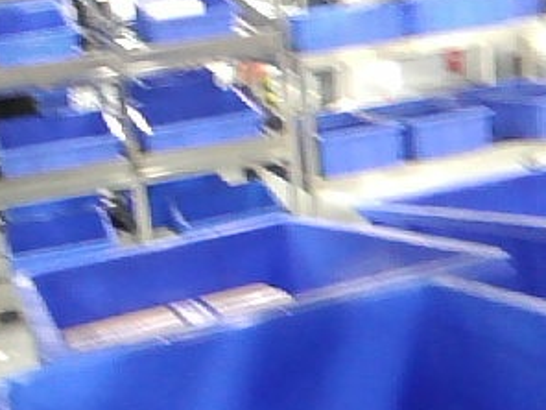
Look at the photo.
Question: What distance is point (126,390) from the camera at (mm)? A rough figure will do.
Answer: 578mm

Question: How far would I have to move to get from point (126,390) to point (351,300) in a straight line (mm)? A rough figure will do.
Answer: 169mm

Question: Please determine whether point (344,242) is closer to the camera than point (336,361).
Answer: No

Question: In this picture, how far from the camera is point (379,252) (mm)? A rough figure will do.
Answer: 857mm

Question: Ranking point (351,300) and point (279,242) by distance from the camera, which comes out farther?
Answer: Point (279,242)

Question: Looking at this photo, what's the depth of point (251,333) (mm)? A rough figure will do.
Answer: 611mm

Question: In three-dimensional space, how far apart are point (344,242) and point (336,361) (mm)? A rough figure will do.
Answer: 301mm

